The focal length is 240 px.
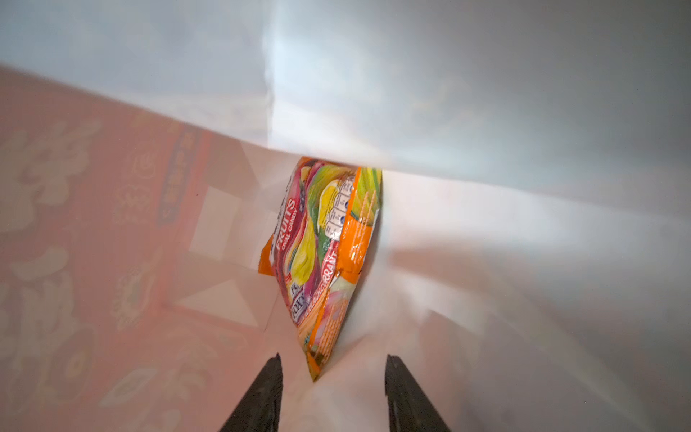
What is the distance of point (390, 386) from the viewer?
82mm

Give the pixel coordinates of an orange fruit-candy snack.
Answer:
[325, 254]

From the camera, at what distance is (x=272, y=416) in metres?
0.078

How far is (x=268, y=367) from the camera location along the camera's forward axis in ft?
0.290

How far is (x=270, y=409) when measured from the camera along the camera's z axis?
7.4 centimetres
